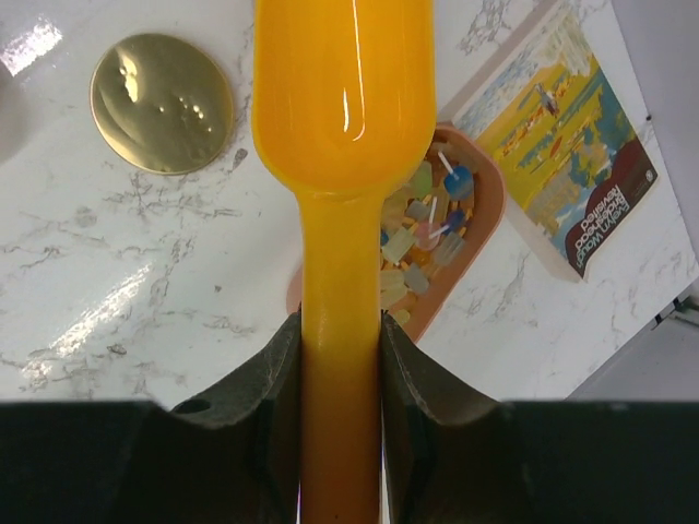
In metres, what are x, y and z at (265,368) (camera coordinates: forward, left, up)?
(0.092, 0.018, -0.023)

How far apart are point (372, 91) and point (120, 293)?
24.5cm

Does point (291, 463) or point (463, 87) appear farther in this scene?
point (463, 87)

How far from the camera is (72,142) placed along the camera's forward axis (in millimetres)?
261

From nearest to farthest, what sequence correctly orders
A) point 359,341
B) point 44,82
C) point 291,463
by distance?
point 291,463
point 359,341
point 44,82

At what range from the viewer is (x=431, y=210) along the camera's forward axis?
325 mm

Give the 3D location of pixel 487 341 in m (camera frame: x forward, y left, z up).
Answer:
(0.407, -0.133, -0.075)

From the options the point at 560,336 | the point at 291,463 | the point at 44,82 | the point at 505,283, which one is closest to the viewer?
the point at 291,463

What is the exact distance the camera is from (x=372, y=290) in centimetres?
12.3

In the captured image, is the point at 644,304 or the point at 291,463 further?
the point at 644,304

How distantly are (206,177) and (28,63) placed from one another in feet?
0.376

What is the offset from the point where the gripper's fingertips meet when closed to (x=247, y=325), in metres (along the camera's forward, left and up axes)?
(0.179, 0.075, -0.028)

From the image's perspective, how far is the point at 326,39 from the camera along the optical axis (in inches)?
4.96

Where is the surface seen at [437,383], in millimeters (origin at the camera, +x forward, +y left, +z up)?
(83, -17, -23)

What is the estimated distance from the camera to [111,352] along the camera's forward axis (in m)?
0.302

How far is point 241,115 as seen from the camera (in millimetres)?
287

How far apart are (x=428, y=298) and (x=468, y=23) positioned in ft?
0.693

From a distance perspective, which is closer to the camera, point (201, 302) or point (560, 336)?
point (201, 302)

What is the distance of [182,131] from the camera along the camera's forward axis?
26.8 cm

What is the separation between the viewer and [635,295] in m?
0.453

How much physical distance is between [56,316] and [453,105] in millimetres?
319

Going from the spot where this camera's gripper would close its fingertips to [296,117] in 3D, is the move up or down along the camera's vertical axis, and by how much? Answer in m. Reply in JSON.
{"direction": "up", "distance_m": 0.064}

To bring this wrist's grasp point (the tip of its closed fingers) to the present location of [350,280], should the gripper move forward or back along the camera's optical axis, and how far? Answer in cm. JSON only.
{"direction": "back", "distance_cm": 2.9}

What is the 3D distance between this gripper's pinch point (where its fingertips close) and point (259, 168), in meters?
0.184

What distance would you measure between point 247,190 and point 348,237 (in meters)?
0.197

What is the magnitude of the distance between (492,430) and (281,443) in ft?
0.165

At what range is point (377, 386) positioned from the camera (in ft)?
0.395
